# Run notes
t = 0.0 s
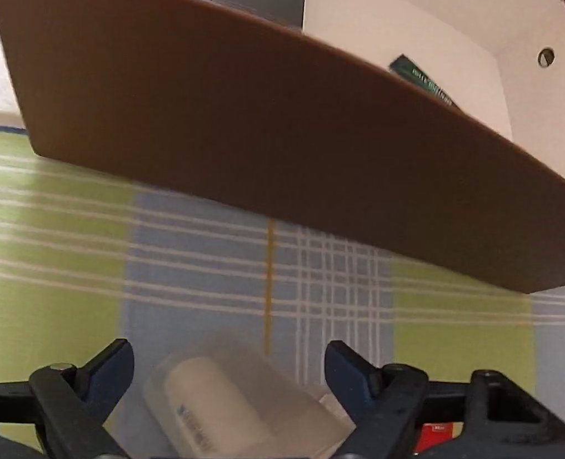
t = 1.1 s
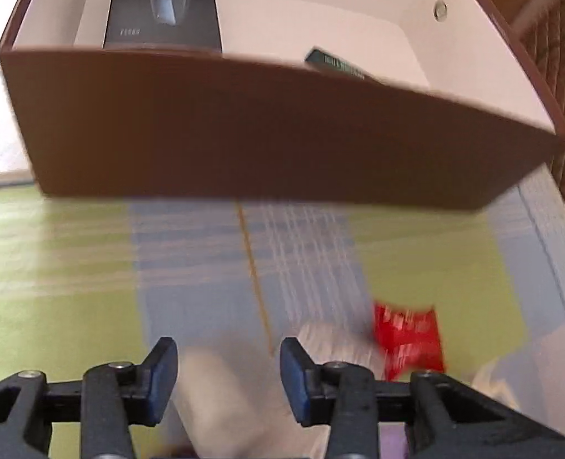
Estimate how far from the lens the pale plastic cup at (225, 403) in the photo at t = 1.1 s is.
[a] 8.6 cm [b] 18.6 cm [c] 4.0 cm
b

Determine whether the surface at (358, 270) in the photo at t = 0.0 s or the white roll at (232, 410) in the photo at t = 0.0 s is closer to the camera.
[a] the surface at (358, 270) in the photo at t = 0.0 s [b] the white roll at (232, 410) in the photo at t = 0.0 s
b

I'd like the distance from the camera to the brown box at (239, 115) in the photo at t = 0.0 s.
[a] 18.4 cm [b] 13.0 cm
b

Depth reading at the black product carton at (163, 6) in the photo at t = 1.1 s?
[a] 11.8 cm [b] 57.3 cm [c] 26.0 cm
c

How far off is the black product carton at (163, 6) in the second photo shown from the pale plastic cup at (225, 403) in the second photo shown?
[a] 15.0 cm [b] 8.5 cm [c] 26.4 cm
c

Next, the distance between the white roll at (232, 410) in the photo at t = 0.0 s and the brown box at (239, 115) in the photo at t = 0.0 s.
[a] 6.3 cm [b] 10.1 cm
b

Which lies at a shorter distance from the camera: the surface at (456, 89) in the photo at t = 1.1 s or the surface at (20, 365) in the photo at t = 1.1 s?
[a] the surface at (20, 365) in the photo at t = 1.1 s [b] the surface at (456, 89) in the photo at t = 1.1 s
a

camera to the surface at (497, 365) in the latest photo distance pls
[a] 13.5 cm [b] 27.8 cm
b

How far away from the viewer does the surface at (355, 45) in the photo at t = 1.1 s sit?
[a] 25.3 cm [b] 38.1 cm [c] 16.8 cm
b

